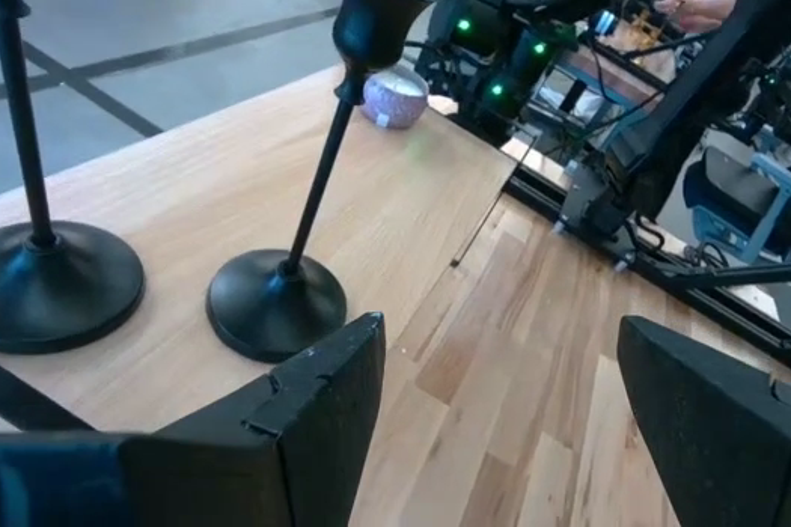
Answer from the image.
- the black candle stick holder at (59, 273) approach depth from fingertips: 86 mm.
- Hand cam up/down from the tool axis for the pale round cup: Up.
- the pale round cup horizontal side vs hand: Left.
- required lateral move for the black candle stick holder at (59, 273): Left.
- fingertip plane to the pale round cup: 337 mm.
